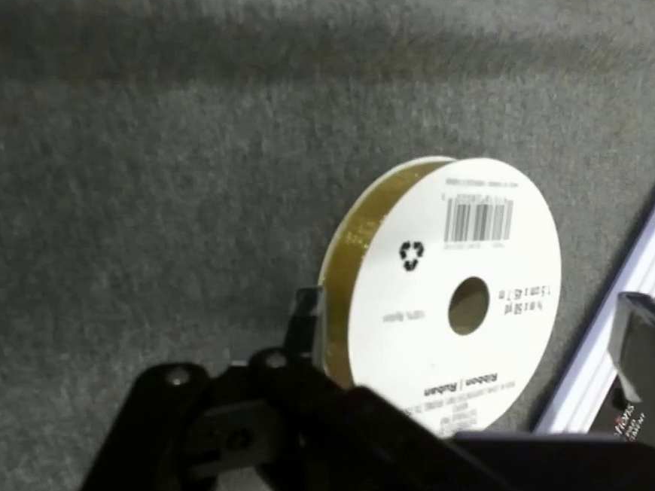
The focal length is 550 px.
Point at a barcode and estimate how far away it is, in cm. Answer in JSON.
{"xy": [478, 214], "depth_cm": 18.4}
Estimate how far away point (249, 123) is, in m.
0.153
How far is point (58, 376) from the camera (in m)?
0.134
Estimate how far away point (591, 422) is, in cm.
26.9
